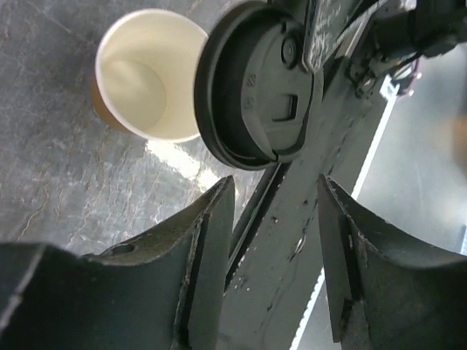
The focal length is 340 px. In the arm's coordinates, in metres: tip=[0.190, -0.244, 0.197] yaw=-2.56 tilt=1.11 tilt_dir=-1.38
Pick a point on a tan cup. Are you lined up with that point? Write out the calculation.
Tan cup: pixel (148, 52)
Going straight down, the gripper lands at: (147, 180)
Offset right in the picture ~ -0.013 m
Offset up in the picture ~ 0.102 m
Picture right, in the arm's axes = (cos(yaw), sin(yaw)) = (cos(-2.56), sin(-2.56)) = (-0.836, -0.549)
Picture up, in the arm's axes = (-sin(yaw), cos(yaw)) = (0.549, -0.836)
Move = offset right * picture right + offset up * picture up = -0.013 * (-0.836, -0.549) + 0.102 * (0.549, -0.836) = (0.067, -0.078) m
Target = tip + move = (0.190, -0.244) + (0.067, -0.078) = (0.257, -0.322) m
Length of the move = sqrt(0.067**2 + (-0.078)**2) = 0.103 m
Lined up (within 0.02 m)? 0.103 >= 0.02, so no
